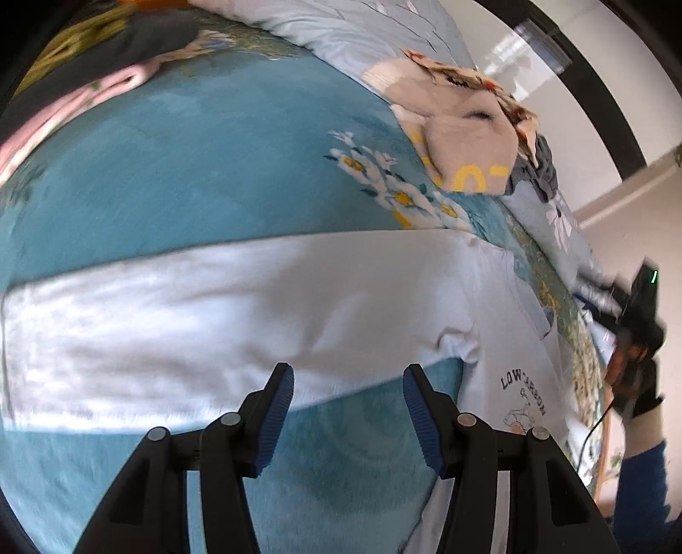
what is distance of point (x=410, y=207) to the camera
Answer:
It's 26.6 cm away.
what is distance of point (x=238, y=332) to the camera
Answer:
It's 13.9 cm away.
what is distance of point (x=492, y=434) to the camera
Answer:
It's 6.4 cm away.
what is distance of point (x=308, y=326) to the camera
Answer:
It's 16.0 cm away.
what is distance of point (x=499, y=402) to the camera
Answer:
It's 21.5 cm away.
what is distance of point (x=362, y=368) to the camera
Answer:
It's 16.3 cm away.
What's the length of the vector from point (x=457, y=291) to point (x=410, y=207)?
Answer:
10.5 cm
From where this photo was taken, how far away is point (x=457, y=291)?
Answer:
It's 22.9 cm away.
